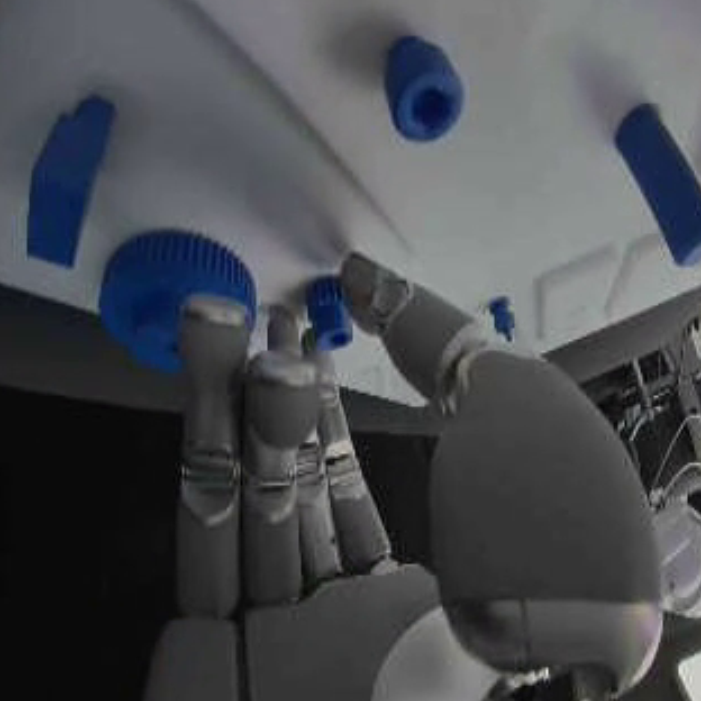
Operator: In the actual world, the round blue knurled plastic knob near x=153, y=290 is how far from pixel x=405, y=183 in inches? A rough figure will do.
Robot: 3 inches
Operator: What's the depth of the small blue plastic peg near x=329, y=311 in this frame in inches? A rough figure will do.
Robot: 5 inches
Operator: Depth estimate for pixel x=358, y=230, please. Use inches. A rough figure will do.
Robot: 4 inches
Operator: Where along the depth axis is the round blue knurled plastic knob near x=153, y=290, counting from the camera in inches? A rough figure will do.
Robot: 4 inches
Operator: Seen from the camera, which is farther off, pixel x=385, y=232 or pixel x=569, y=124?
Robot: Pixel x=385, y=232
